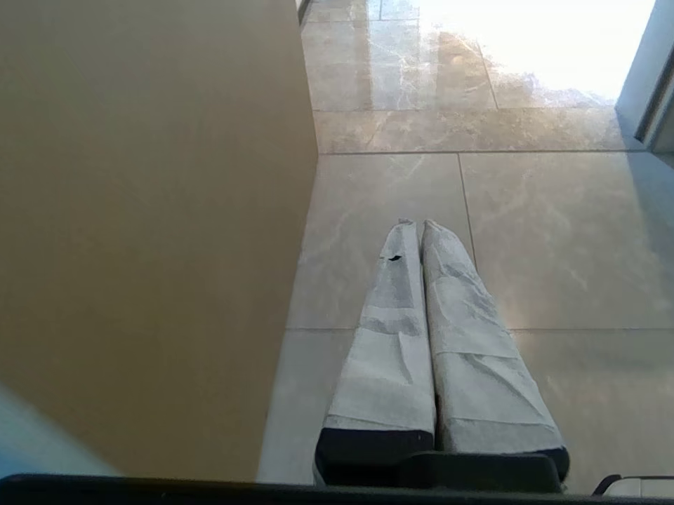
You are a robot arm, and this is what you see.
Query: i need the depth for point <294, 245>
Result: ~102.7 cm
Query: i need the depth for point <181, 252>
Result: ~50.3 cm
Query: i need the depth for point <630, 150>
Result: ~124.1 cm
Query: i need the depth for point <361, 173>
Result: ~127.3 cm
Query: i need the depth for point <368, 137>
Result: ~139.8 cm
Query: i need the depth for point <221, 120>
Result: ~62.0 cm
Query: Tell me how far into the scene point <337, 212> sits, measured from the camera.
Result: ~116.7 cm
